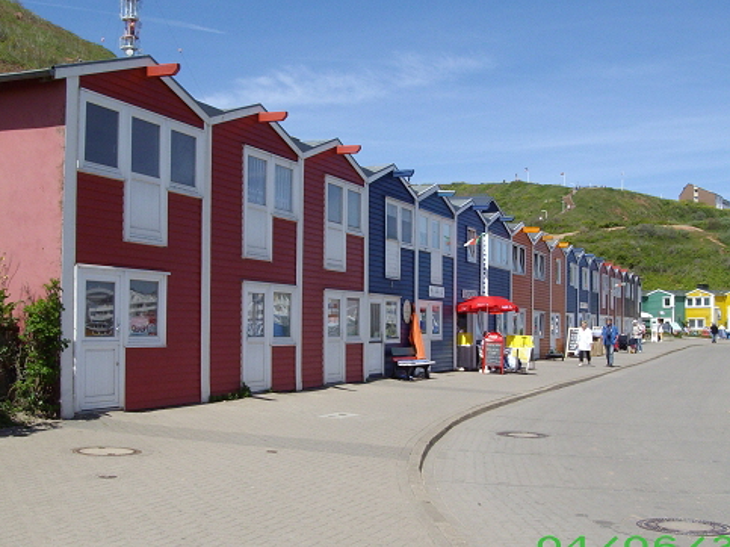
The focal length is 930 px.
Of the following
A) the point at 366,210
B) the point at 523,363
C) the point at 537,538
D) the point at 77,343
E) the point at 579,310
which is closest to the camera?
the point at 537,538

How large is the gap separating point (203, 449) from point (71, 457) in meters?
1.65

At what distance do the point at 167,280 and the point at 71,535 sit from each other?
8.94 m

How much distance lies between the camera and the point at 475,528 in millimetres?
8082

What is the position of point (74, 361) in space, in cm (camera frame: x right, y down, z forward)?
(-413, 126, 1349)

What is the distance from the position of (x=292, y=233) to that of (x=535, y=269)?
2458 cm

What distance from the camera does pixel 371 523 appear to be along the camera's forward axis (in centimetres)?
798

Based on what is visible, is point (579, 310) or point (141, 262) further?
point (579, 310)

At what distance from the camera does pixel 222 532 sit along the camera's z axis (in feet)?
24.2

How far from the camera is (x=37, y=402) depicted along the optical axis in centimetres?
1312

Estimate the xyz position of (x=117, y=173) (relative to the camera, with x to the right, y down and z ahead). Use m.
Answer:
(-3.83, -1.56, 14.51)

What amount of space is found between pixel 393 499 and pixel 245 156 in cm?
1062

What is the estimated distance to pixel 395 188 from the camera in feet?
84.8

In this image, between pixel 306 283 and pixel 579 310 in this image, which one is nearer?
pixel 306 283

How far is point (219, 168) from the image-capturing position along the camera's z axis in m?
17.4

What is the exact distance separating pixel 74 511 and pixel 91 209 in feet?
22.9

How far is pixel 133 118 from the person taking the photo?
49.3 ft

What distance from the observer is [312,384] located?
20.6m

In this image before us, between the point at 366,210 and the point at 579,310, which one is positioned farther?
the point at 579,310

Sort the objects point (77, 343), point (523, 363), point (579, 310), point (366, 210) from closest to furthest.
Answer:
1. point (77, 343)
2. point (366, 210)
3. point (523, 363)
4. point (579, 310)

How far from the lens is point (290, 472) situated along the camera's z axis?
10318mm

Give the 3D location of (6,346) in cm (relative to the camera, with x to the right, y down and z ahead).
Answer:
(-496, 101, 1317)

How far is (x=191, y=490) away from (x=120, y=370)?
5842mm
